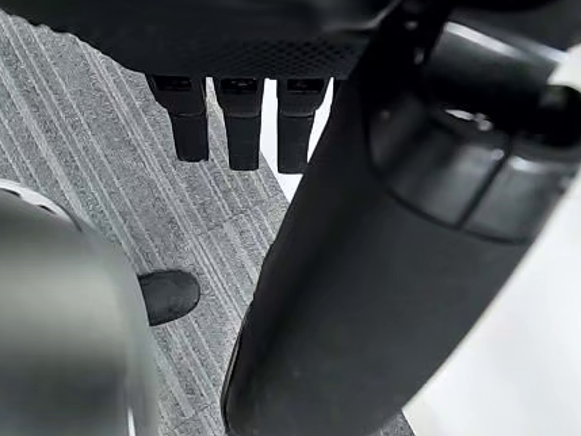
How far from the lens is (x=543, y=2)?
0.150 ft

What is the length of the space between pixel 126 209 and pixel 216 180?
0.439 ft

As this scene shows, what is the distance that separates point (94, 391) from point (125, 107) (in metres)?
0.561

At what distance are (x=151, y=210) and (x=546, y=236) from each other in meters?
0.473

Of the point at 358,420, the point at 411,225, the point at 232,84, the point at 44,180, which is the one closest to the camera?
the point at 411,225

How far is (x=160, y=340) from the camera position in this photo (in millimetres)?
556

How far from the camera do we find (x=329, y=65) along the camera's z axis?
7.9cm

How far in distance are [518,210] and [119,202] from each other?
581 mm

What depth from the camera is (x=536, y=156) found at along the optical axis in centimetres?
4.2

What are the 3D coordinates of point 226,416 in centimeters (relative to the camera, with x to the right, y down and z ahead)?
(-1.2, 3.7, 7.8)

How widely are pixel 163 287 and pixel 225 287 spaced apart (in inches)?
3.61

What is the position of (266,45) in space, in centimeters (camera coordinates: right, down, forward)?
(-0.4, -3.1, 7.1)

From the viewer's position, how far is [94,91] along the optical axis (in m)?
0.565

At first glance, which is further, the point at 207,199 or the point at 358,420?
the point at 207,199

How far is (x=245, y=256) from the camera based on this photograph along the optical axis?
60.7cm

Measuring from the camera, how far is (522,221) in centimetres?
4.5

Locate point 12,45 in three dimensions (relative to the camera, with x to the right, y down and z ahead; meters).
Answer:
(-0.383, -0.239, 0.536)

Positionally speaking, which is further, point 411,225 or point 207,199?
point 207,199

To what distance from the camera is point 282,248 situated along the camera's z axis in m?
0.053

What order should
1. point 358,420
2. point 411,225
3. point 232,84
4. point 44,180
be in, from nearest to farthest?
point 411,225, point 358,420, point 232,84, point 44,180

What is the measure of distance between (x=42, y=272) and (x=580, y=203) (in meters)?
0.269

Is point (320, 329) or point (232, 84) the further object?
point (232, 84)

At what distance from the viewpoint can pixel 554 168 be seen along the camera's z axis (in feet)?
0.140
